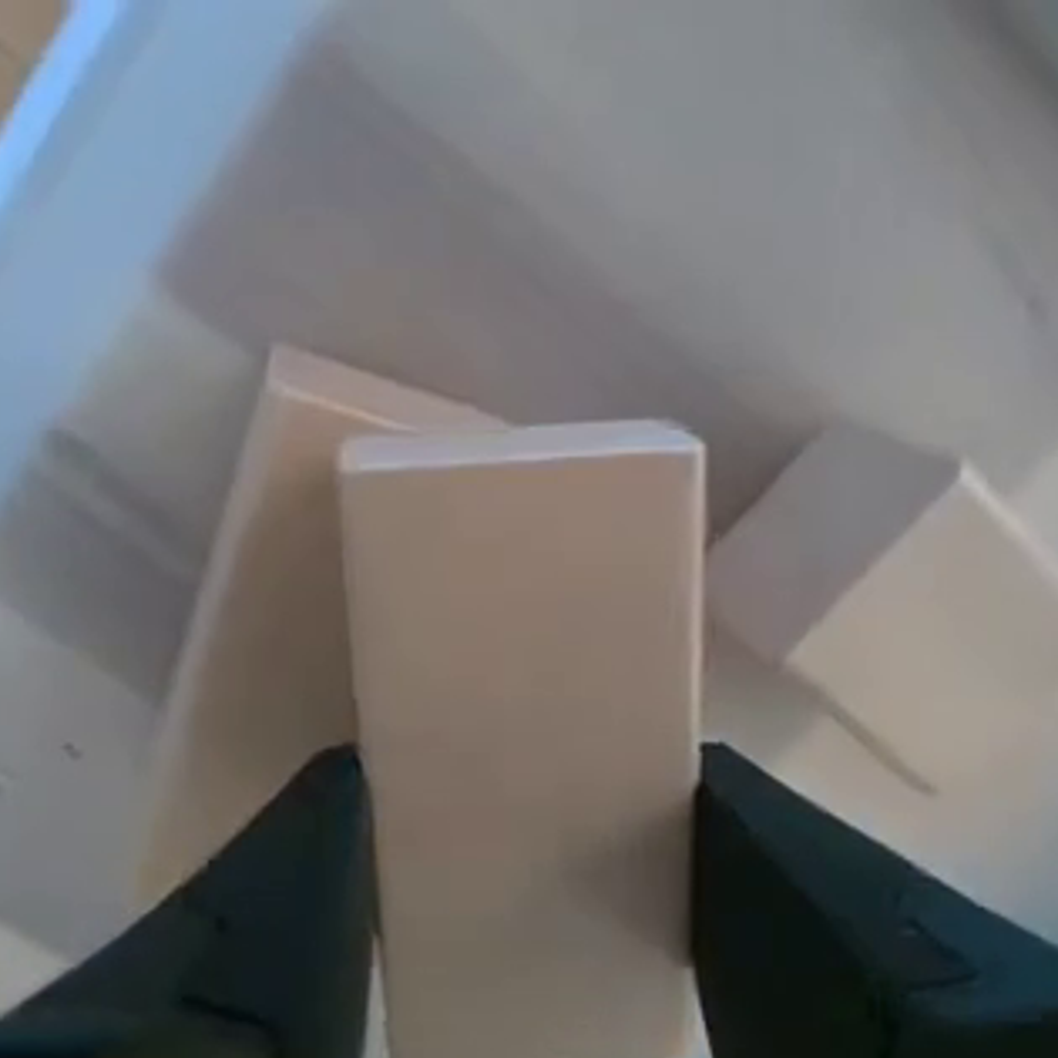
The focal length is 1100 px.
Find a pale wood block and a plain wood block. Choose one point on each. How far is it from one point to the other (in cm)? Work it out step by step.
Pale wood block: pixel (256, 703), depth ≈ 11.1 cm
Plain wood block: pixel (525, 525), depth ≈ 8.8 cm
Gap across the image ≈ 3.0 cm
Depth gap = 11.1 - 8.8 = 2.3 cm
Straight-line distance = √(gap across the image² + depth gap²) = √(3.0² + 2.3²) = 3.8 cm
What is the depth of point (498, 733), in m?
0.092
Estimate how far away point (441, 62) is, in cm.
12.3
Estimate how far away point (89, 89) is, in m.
0.120
